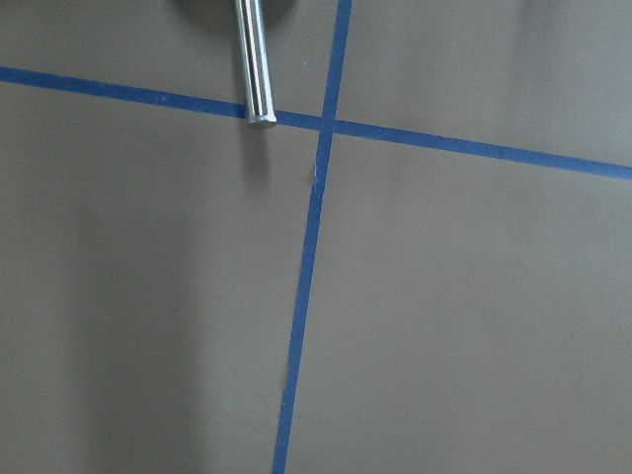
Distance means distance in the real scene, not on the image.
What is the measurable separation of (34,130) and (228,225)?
0.148 m

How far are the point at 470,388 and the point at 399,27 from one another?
0.285 meters

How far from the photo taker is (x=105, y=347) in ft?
1.094

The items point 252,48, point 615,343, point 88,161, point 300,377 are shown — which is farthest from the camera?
point 615,343

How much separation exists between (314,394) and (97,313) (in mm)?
172

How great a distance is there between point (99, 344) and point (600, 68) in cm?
43.6

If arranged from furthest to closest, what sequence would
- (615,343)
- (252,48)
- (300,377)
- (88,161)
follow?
(615,343) > (300,377) > (88,161) > (252,48)

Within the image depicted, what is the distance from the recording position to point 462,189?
0.352 meters

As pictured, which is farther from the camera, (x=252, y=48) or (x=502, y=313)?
(x=502, y=313)

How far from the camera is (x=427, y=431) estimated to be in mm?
365

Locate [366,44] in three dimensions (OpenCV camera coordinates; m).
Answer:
(0.036, -0.140, 0.336)

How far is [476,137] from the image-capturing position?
1.149 feet

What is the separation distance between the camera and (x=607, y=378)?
0.379 meters

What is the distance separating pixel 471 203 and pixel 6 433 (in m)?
0.386

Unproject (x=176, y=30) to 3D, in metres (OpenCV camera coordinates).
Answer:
(-0.099, -0.145, 0.321)

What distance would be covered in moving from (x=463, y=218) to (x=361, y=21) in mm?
166

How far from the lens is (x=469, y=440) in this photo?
37.0 centimetres

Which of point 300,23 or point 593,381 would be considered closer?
point 300,23

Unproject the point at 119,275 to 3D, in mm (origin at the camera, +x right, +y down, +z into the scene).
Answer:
(-143, 29, 330)

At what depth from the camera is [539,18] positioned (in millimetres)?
348

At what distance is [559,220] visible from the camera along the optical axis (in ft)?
1.190

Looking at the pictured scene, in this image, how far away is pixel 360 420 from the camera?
1.177 ft
